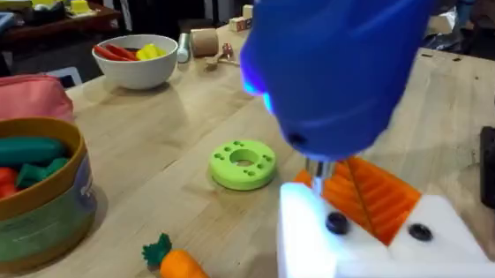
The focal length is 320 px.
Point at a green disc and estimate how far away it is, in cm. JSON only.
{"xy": [242, 159], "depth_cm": 44.4}
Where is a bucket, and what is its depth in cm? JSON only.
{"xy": [40, 221], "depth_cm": 27.7}
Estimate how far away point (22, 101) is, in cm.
44.4
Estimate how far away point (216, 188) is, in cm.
40.4
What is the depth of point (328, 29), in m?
0.069
